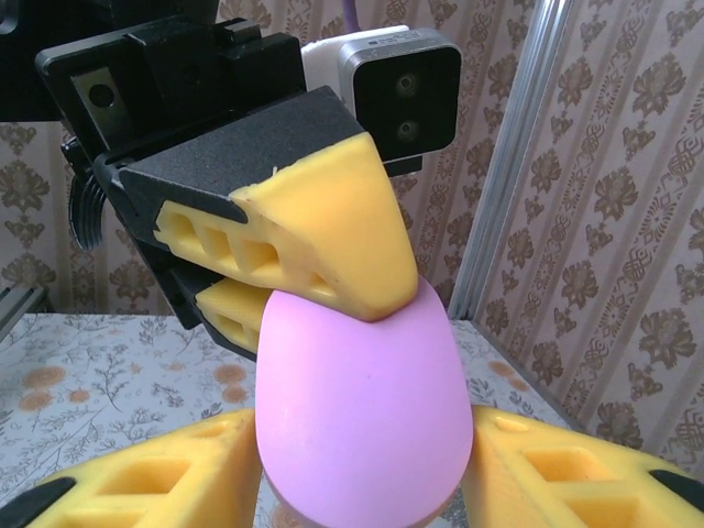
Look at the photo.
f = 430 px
Prompt: my fingertips and the case seen at [363, 407], less than 0.009 meters apart?
Response: no

